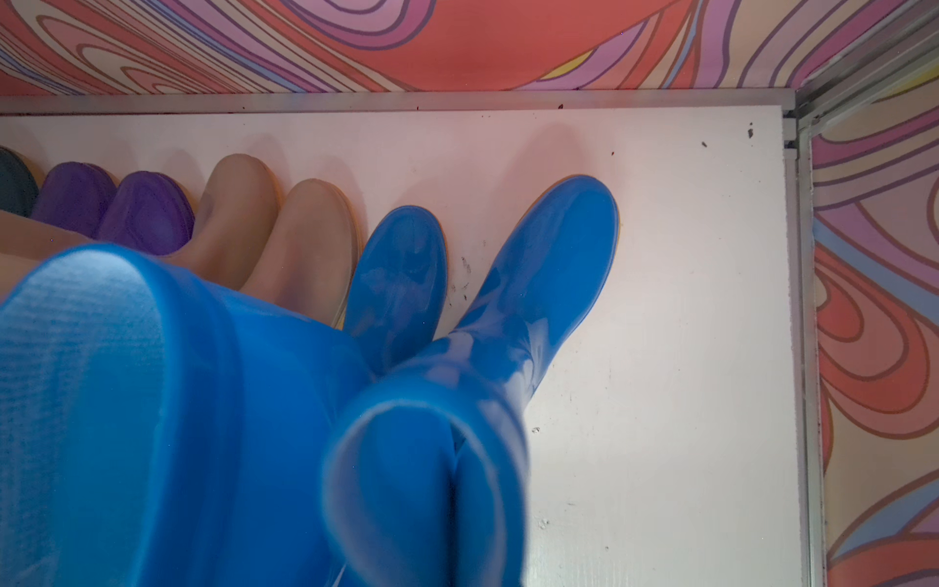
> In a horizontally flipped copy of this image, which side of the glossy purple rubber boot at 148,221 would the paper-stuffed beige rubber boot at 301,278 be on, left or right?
left
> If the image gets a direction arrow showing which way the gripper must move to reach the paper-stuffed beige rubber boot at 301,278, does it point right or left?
left
